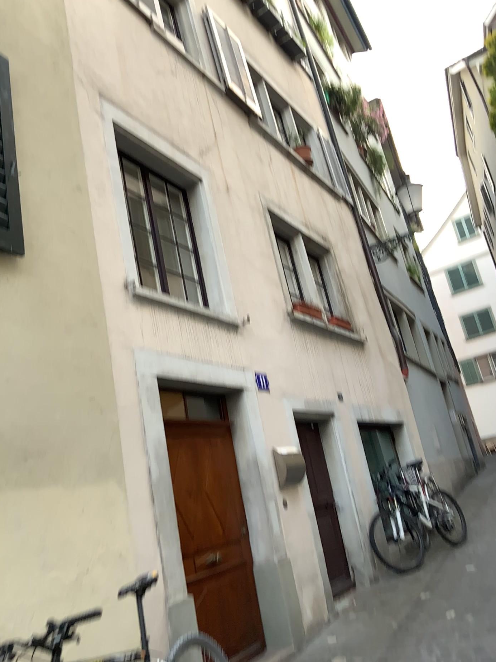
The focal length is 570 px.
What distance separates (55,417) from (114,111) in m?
2.68

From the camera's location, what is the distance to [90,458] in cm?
311

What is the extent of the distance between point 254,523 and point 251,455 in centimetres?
51

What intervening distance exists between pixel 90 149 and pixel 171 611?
3.02 meters

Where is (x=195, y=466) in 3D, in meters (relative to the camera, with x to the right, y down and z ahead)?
(-0.39, 0.99, 4.22)

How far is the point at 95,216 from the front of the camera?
3817 millimetres

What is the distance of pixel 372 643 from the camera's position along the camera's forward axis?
4.09 m

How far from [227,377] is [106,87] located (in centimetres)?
247

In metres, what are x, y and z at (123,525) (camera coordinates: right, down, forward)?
(-0.69, 1.07, 3.17)

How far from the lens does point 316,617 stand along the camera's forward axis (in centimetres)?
467

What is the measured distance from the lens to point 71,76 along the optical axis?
3.99 meters

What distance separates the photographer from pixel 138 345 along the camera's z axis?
3.77 meters

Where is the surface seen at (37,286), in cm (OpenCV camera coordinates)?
(-115, -24, 315)

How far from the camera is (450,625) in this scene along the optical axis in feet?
13.5

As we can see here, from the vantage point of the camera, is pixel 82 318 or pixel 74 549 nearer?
pixel 74 549

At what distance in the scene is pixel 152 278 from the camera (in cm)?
443

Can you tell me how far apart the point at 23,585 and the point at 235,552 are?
2084mm

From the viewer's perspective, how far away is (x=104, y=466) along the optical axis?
10.5 ft

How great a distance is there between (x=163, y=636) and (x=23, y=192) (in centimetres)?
260
